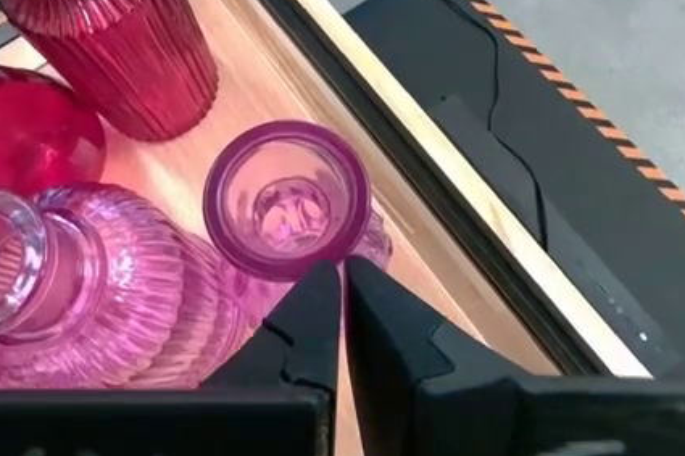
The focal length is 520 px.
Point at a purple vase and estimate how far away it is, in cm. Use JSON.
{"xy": [290, 218], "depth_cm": 12.1}
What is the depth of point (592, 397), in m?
0.035
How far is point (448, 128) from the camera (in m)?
0.806
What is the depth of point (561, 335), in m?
0.331
